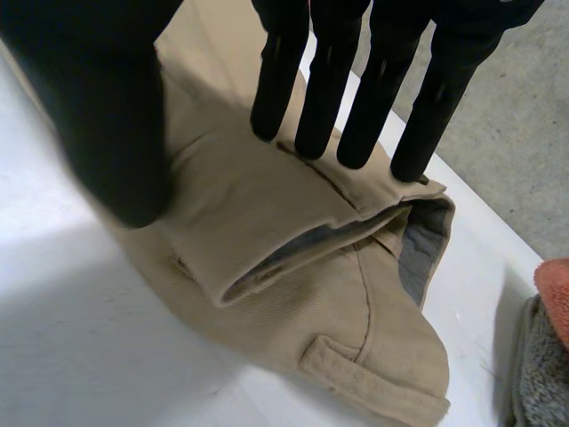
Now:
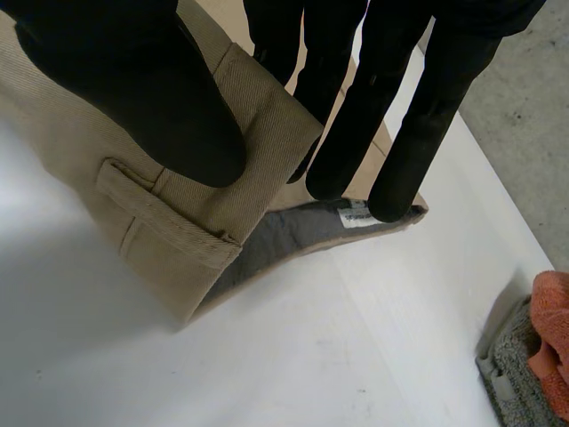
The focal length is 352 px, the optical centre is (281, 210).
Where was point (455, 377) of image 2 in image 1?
out of view
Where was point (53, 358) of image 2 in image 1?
out of view
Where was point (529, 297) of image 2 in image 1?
[536, 299]
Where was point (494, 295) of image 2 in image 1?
[492, 311]
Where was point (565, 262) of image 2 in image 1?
[554, 250]
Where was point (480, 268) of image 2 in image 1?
[463, 277]
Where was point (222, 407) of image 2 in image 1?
out of view
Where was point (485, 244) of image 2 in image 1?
[461, 245]
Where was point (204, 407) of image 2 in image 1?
out of view
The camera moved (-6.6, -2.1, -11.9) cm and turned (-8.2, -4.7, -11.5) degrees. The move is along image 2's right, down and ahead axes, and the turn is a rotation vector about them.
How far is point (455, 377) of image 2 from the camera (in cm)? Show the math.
Same point in image 1: out of view, so can't triangulate
Depth ~ 29.4 cm
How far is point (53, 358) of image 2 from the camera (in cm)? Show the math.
Same point in image 1: out of view, so can't triangulate
Depth ~ 14.8 cm
